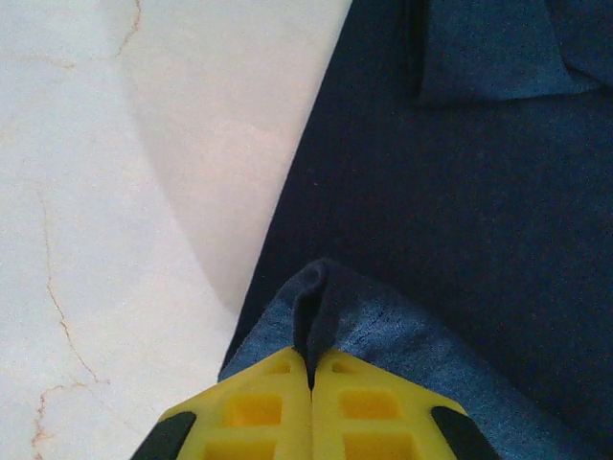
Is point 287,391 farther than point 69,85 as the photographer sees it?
No

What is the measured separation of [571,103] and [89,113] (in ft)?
0.697

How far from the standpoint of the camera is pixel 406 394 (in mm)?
68

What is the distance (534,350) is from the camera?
163mm

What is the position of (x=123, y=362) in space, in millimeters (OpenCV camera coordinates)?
(-81, 59, 165)

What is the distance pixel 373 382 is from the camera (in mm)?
73

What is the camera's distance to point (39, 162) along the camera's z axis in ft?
0.540

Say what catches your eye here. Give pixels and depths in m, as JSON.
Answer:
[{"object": "navy t-shirt", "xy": [461, 192], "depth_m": 0.164}, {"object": "pale table", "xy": [144, 192], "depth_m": 0.164}]

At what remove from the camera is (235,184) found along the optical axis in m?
0.164

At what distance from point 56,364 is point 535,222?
22.1 cm

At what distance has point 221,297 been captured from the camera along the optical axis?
6.46 inches

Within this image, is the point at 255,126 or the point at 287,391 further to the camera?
the point at 255,126

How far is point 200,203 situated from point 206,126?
3.4 centimetres

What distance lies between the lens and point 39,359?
165 millimetres

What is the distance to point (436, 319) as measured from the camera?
6.30 inches

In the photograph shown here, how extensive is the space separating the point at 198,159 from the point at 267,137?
3.2 centimetres

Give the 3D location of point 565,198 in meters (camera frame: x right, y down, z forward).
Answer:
(0.115, -0.014, 0.166)
